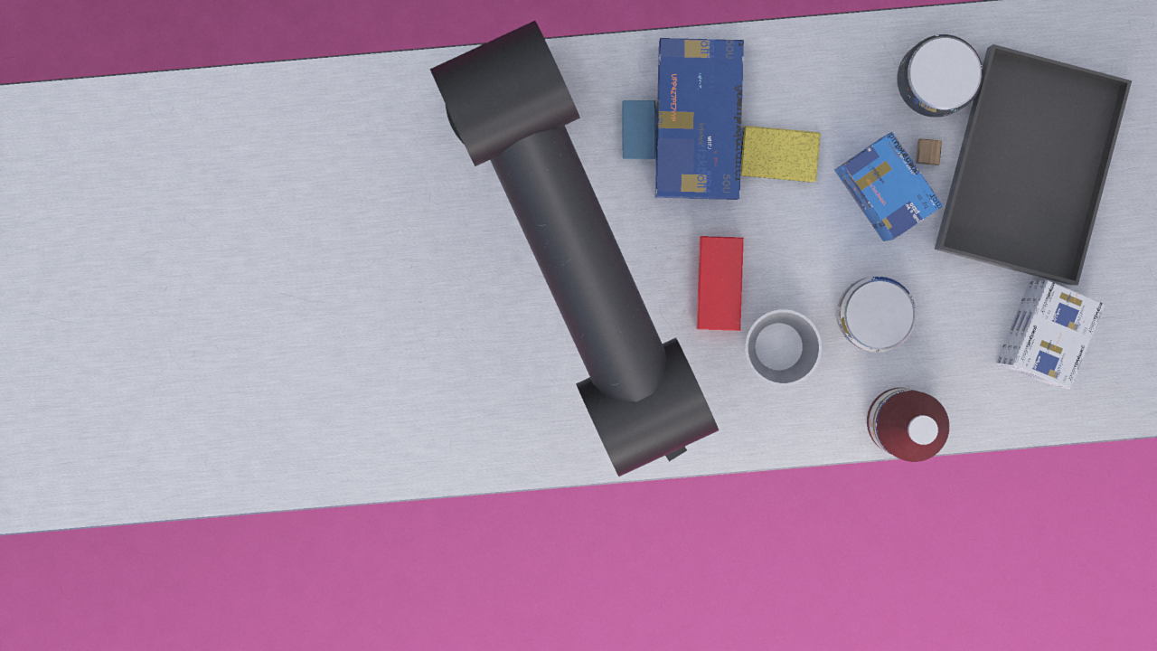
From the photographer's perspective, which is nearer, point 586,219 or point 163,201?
point 586,219

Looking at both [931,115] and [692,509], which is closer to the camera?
[931,115]

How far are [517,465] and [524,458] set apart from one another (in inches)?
0.42

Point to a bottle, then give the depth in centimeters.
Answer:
(907, 424), 416.6 centimeters

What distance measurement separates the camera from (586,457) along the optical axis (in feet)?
14.557

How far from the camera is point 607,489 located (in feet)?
16.567

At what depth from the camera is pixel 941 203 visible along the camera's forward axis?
4.278m

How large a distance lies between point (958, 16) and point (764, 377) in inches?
18.54

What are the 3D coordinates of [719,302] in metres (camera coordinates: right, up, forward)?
(0.157, 0.026, 4.388)

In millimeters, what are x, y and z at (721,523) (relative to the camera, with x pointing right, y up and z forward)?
(183, -253, 5050)

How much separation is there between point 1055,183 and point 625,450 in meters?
0.744

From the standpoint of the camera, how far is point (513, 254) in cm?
443.6

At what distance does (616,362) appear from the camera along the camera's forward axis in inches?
154.05

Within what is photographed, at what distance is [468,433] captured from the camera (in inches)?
174.68

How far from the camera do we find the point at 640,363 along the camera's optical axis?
3.919 metres

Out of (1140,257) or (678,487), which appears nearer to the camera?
(1140,257)

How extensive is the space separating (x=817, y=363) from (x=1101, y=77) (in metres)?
0.452

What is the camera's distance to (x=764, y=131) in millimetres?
4409
